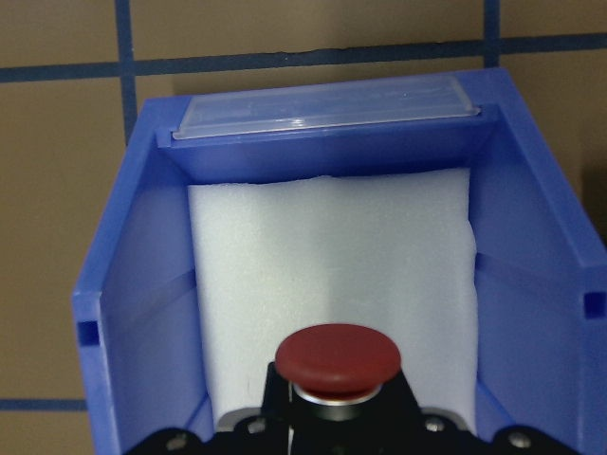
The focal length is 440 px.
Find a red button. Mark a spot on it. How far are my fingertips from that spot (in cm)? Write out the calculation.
Where the fingertips would meet: at (340, 387), depth: about 16.0 cm
Red button: at (336, 360), depth: about 13.6 cm
Forward = object depth - fingertip depth = 13.6 - 16.0 = -2.4 cm
Right of the fingertips: about -0.3 cm
Down from the fingertips: about -1.7 cm
Total distance = sqrt(forward^2 + right^2 + down^2) = sqrt((-2.4)^2 + (-0.3)^2 + (-1.7)^2) = 3.0 cm
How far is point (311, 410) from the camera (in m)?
0.123
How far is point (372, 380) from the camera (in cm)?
12.9
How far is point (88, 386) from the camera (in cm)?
17.4
